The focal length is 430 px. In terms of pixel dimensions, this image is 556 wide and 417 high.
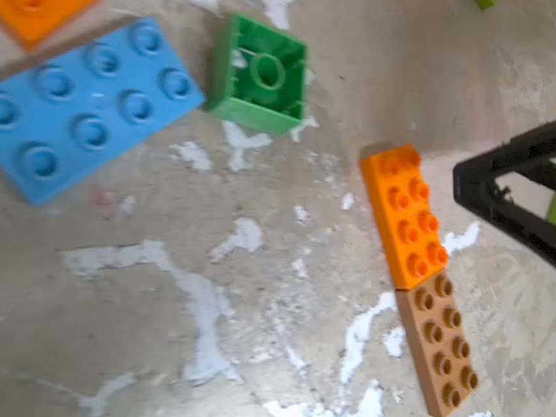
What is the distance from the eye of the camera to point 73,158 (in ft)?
0.46

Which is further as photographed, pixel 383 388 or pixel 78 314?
pixel 383 388

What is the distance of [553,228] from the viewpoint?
13.3cm

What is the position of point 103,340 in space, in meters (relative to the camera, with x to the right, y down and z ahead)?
(-0.054, 0.039, 0.147)

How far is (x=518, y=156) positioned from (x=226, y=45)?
0.11 meters

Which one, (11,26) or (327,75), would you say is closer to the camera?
(11,26)

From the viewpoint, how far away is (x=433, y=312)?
0.684 feet

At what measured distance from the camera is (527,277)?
27.1 cm

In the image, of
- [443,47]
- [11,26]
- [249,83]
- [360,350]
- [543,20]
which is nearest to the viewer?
[11,26]

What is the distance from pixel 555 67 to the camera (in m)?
0.33

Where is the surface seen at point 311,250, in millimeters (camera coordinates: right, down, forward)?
(16, 17, 189)

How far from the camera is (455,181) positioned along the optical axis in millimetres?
158

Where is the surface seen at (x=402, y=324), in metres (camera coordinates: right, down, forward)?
(0.064, 0.054, 0.210)

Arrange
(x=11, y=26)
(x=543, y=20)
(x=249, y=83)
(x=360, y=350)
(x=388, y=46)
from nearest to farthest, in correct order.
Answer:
(x=11, y=26) < (x=249, y=83) < (x=360, y=350) < (x=388, y=46) < (x=543, y=20)

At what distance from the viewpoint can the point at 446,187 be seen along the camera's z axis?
240 mm

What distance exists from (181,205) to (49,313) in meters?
0.05

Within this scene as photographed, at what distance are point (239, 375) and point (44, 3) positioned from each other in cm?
13.0

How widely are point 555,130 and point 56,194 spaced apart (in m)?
0.15

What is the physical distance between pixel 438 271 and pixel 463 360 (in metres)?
0.05

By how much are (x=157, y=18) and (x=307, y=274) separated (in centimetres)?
11.0

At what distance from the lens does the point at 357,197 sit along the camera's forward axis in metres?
0.20

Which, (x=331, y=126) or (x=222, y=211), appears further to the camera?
(x=331, y=126)

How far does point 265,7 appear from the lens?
192 mm
